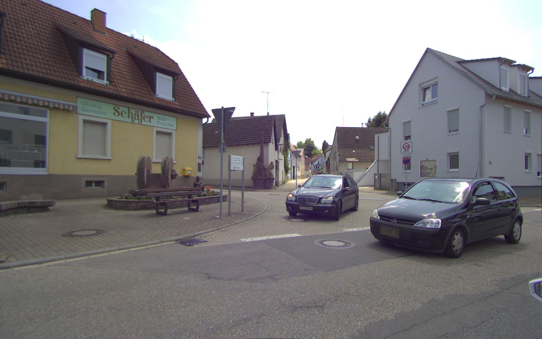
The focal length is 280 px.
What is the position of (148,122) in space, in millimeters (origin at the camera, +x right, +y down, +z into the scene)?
(-6666, -2514, 14837)

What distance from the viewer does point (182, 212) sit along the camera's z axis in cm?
876

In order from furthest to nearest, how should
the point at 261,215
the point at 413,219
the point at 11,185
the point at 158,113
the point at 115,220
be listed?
1. the point at 158,113
2. the point at 11,185
3. the point at 261,215
4. the point at 115,220
5. the point at 413,219

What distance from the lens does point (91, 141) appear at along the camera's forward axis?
12.9 meters

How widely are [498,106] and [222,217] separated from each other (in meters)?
21.0

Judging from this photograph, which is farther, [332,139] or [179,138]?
[332,139]

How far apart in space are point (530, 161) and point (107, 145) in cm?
2825

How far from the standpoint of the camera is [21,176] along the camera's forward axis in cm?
1073

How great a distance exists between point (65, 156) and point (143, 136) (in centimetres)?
360

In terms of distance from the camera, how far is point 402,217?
226 inches

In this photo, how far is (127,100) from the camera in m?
13.8

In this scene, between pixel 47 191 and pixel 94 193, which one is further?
pixel 94 193

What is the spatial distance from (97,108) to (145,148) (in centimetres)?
283

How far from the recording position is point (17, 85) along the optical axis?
10.7m

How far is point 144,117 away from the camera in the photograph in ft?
48.1

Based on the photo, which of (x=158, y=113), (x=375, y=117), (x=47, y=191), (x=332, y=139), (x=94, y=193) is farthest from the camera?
(x=375, y=117)

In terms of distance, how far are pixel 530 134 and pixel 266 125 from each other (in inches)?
803

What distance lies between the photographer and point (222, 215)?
8.21 metres

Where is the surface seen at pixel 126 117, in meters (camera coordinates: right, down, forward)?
(-7.35, -2.63, 13.95)

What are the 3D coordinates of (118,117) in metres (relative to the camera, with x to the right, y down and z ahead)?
(-7.61, -2.57, 13.63)

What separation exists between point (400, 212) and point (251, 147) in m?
20.9

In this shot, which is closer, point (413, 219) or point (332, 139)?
point (413, 219)

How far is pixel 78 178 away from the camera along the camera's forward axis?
12.3m
